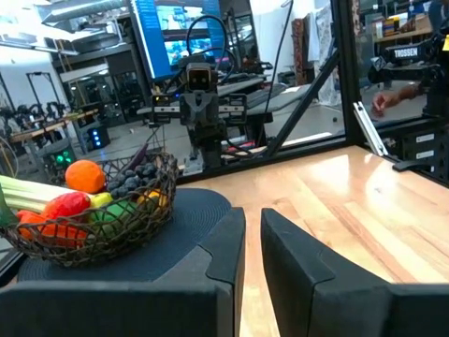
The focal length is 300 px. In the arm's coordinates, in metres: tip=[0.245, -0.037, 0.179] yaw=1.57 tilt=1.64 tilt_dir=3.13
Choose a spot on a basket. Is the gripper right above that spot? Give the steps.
Basket: at (84, 239)
Going straight down, the gripper lands: below the picture
Gap right in the picture ≈ -0.235 m
Gap up in the picture ≈ 0.279 m
Picture right, in the arm's axes = (cos(yaw), sin(yaw)) = (cos(1.57), sin(1.57)) = (0.001, 1.000)
Picture up, in the arm's axes = (-sin(yaw), cos(yaw)) = (-1.000, 0.001)
Move = gap right * picture right + gap up * picture up = -0.235 * (0.001, 1.000) + 0.279 * (-1.000, 0.001) = (-0.279, -0.235) m
Target = tip + move = (0.245, -0.037) + (-0.279, -0.235) = (-0.034, -0.272) m
Distance to move = sqrt((-0.279)^2 + (-0.235)^2) = 0.365 m
Lined up (within 0.02 m)? 0.365 >= 0.02, so no
